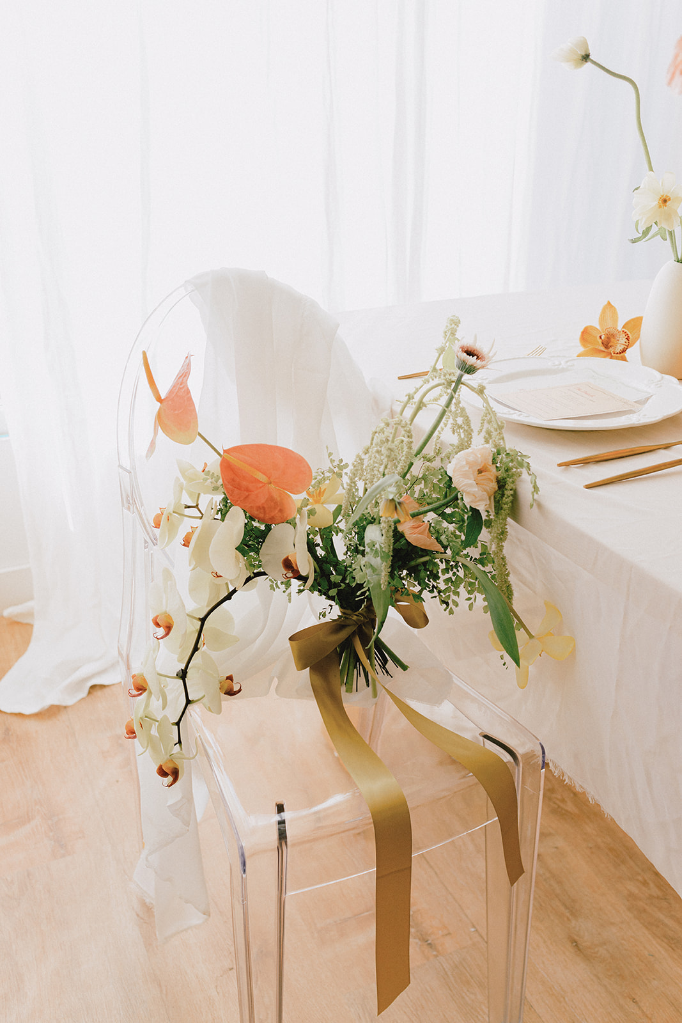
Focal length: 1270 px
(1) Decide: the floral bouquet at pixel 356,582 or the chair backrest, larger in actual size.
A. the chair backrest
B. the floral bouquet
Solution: B
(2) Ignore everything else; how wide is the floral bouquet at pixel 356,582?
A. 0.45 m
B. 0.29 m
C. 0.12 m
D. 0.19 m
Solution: A
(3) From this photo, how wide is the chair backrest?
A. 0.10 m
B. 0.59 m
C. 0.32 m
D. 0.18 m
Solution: C
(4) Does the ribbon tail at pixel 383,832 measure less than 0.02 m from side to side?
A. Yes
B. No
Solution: B
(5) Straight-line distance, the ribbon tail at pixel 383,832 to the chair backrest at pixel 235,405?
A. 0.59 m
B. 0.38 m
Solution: A
